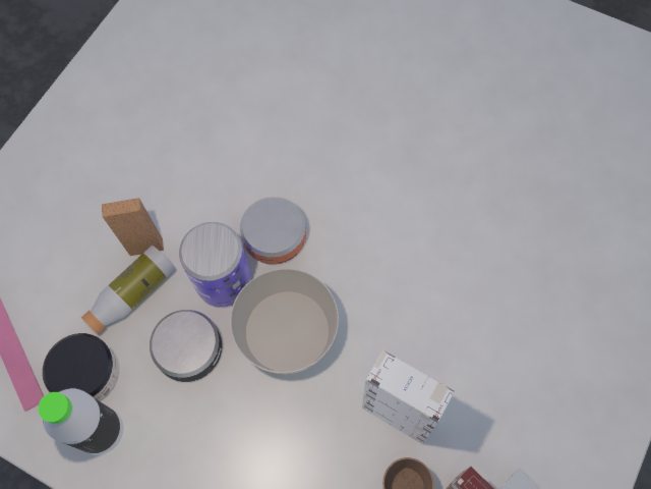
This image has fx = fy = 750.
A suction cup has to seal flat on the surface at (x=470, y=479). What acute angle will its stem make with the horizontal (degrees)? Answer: approx. 90 deg
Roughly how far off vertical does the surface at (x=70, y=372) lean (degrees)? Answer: approx. 90 deg
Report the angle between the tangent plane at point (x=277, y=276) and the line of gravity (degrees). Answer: approx. 10 deg
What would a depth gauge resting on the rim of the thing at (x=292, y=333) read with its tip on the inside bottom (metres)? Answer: approx. 0.052 m
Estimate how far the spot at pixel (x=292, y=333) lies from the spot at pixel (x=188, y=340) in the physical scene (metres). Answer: approx. 0.128 m
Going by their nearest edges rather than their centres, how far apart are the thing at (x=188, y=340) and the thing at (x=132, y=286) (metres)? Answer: approx. 0.041 m
